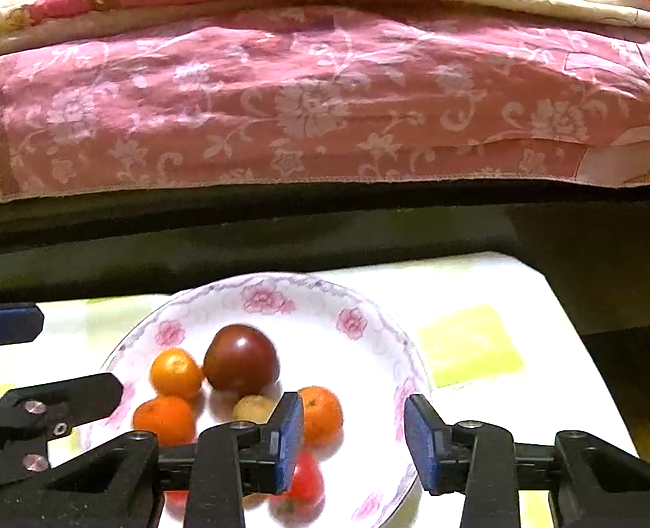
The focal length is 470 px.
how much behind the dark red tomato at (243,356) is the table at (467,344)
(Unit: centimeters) 3.6
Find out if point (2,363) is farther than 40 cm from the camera no
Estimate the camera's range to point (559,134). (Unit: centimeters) 27.7
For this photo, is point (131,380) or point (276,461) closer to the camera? point (276,461)
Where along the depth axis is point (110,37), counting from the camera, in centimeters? 28.2
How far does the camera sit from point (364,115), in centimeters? 27.7
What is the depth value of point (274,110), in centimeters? 27.5
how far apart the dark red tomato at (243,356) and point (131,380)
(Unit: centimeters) 7.5
